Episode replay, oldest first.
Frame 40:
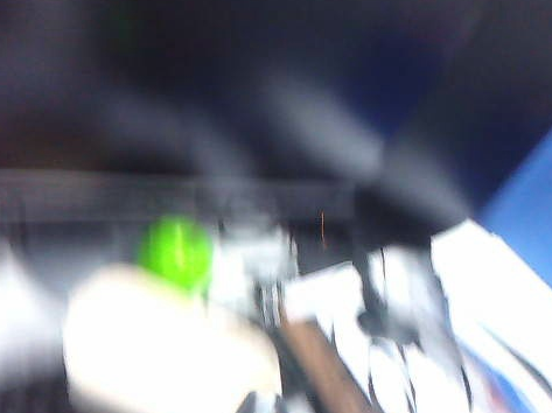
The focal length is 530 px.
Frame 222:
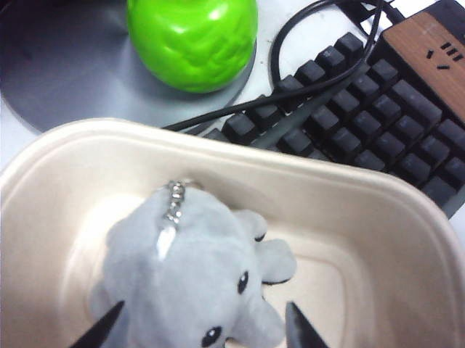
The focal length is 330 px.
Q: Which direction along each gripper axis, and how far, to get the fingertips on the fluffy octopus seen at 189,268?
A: Left by 0.3 inches, up by 0.0 inches and forward by 0.5 inches.
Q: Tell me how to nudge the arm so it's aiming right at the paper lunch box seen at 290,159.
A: Right by 1.2 inches and up by 0.7 inches.
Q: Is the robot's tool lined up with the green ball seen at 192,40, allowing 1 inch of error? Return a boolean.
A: False
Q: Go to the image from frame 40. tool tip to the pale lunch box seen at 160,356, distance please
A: Approximately 14.3 inches.
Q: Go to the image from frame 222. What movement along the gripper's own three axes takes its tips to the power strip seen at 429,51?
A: Right by 5.7 inches, up by 1.6 inches and forward by 7.4 inches.
